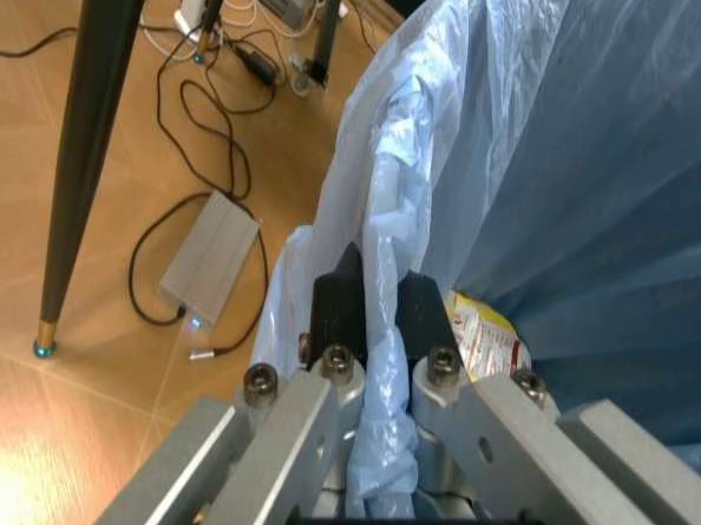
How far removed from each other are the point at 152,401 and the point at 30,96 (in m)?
0.60

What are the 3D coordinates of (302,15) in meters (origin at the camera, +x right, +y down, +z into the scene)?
(-0.183, -0.707, 1.459)

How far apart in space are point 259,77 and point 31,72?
0.61m

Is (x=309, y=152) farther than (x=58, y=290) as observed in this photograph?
Yes

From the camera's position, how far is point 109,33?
0.35 metres

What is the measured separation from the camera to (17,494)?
58.4cm

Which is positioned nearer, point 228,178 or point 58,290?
point 58,290

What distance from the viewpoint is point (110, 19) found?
34.4 centimetres

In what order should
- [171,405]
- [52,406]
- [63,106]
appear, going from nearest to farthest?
1. [52,406]
2. [171,405]
3. [63,106]

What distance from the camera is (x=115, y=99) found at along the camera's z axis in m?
0.40

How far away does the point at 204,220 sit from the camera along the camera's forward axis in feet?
2.96

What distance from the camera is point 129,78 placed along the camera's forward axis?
3.265 ft

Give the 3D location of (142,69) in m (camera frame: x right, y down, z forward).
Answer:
(-0.571, -0.398, 1.028)

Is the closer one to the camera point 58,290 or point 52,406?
point 58,290

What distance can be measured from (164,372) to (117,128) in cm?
48.5

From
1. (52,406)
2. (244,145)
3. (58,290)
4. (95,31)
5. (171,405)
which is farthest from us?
(244,145)

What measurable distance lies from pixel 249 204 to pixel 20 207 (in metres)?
0.49

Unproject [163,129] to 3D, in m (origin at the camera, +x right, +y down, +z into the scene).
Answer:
(-0.493, -0.263, 0.991)

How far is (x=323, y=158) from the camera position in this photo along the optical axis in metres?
1.28

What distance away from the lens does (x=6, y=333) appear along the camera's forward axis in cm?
65.2

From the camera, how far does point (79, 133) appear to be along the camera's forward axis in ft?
1.34

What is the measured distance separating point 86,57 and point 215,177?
0.67 m

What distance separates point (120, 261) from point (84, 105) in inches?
18.98
